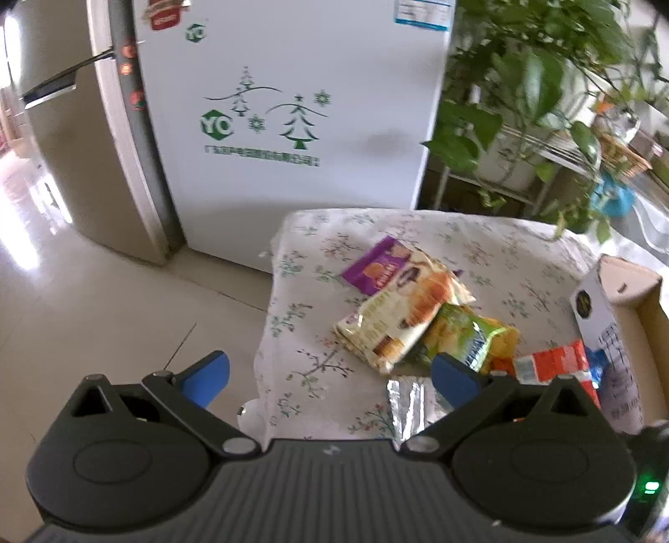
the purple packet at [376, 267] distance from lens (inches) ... 13.4
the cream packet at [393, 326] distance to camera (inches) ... 10.3
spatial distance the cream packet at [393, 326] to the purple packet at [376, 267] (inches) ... 3.7
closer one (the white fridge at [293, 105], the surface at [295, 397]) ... surface at [295, 397]
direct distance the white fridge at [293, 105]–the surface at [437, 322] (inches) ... 13.4
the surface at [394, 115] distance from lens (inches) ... 14.0
